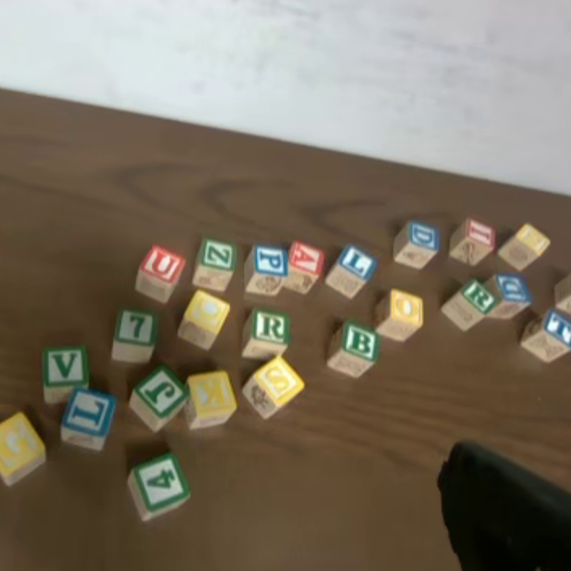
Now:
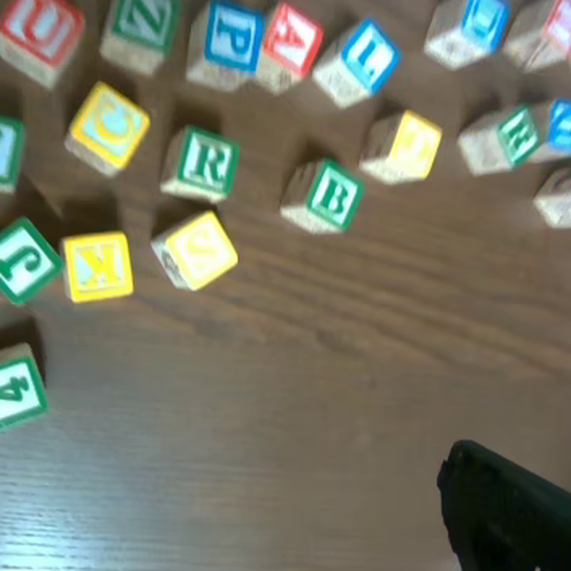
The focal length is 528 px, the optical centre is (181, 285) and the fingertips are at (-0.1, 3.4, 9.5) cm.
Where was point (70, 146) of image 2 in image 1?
[182, 331]
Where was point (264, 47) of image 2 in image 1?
[290, 264]
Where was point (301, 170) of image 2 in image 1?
[334, 336]
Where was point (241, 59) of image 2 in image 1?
[278, 270]
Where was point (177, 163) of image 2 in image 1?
[251, 331]
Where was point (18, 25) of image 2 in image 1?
[149, 265]
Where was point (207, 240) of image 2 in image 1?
[280, 372]
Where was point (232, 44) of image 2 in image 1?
[270, 263]
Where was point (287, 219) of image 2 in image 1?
[333, 369]
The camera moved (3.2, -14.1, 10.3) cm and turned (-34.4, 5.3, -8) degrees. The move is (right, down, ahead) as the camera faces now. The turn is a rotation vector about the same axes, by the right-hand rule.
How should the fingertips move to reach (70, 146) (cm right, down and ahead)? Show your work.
Same point in image 1: (182, 331)
Lens distortion: small
With the camera's turn undone = (182, 331) rotated by (34.4, -5.3, 8) degrees = (146, -17)
Shift in y = -17 - 146 = -163 px
Pixels from centre = -17 - 285 = -302 px
Depth = (focal length · move down - pixels from centre · move ahead) / shift = (528 · (-14.1) - (-302) · 10.3) / (-163) = (-7444.8 - (-3110.6)) / (-163) = -4334.2 / (-163) = 26.6 cm
Right of the camera = (x - centre x) · depth / focal length = (70 - 181) · 26.6 / 528 = -5.6 cm
Down from the camera = (y - centre y) · depth / focal length = (146 - 285) · 26.6 / 528 = -7.0 cm
From the fingertips = (right, down, depth) - fingertips = (-5.6, -7.0, 26.6) - (-0.1, 3.4, 9.5) = (-5.5, -10.4, 17.1) cm
If I closed now, would that point be between the fingertips? no
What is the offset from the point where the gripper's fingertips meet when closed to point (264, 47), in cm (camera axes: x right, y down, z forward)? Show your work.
Same point in image 1: (290, 264)
Lens distortion: small
With the camera's turn undone = (290, 264) rotated by (34.4, -5.3, 8) degrees = (286, -86)
Shift in y = -86 - 47 = -133 px
Pixels from centre = -86 - 285 = -371 px
Depth = (focal length · move down - pixels from centre · move ahead) / shift = (528 · (-14.1) - (-371) · 10.3) / (-133) = (-7444.8 - (-3821.3)) / (-133) = -3623.5 / (-133) = 27.2 cm
Right of the camera = (x - centre x) · depth / focal length = (264 - 181) · 27.2 / 528 = 4.3 cm
Down from the camera = (y - centre y) · depth / focal length = (47 - 285) · 27.2 / 528 = -12.3 cm
From the fingertips = (right, down, depth) - fingertips = (4.3, -12.3, 27.2) - (-0.1, 3.4, 9.5) = (4.4, -15.7, 17.7) cm
If I closed now, would that point be between the fingertips? no
